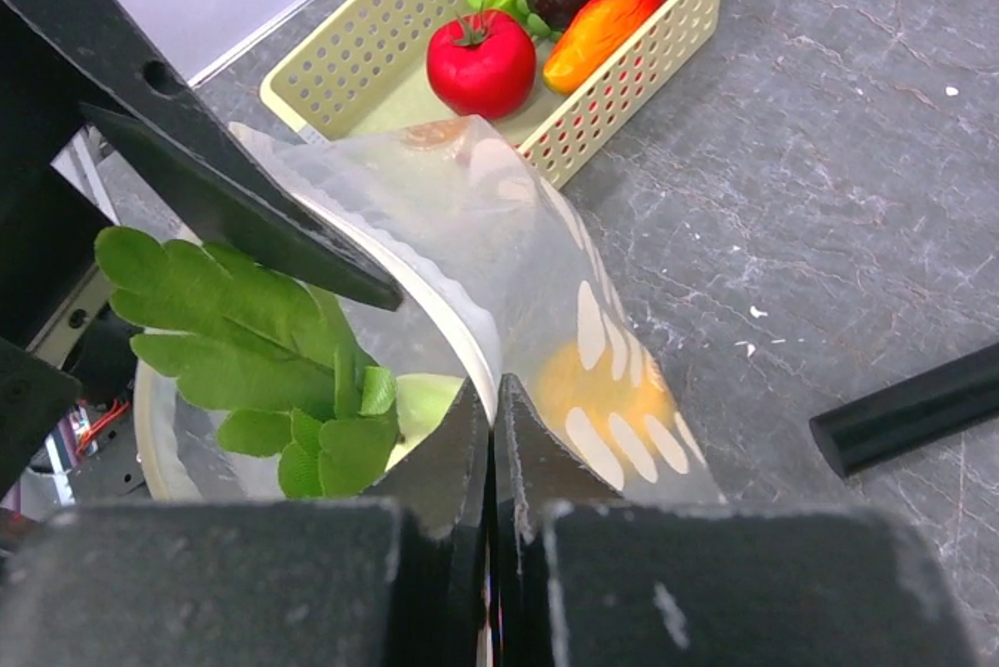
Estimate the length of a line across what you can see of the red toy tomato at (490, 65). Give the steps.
Physical size ≈ 7.8 cm
Endpoints: (426, 65), (535, 65)
Apparent size = 535 − 426 = 109 px
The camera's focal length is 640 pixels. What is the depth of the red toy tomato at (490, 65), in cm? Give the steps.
Distance = focal length × physical size / apparent size = 640 × 7.8 / 109 = 45.8 cm
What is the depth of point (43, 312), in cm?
17.8
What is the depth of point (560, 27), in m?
0.49
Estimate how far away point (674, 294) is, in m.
0.42
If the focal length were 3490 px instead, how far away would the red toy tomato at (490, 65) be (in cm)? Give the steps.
Distance = focal length × physical size / apparent size = 3490 × 7.8 / 109 = 249.7 cm
